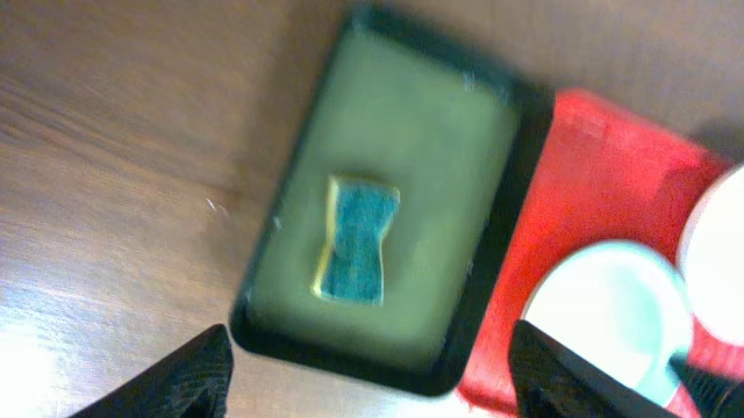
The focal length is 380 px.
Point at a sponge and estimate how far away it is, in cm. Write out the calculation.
Pixel: (363, 201)
Edge pixels: (346, 301), (366, 181)
Span in the image = sqrt((366 - 346)**2 + (301 - 181)**2) = 122 px
True span ~ 9.5 cm
Distance = focal length * true span / span in the image = 380 * 9.5 / 122 = 29.6 cm
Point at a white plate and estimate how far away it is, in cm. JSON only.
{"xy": [608, 307], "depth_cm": 37.0}
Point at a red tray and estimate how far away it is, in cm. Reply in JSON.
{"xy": [623, 175], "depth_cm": 37.0}
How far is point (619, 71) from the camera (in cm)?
37.1
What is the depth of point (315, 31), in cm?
30.8
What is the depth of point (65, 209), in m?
0.274
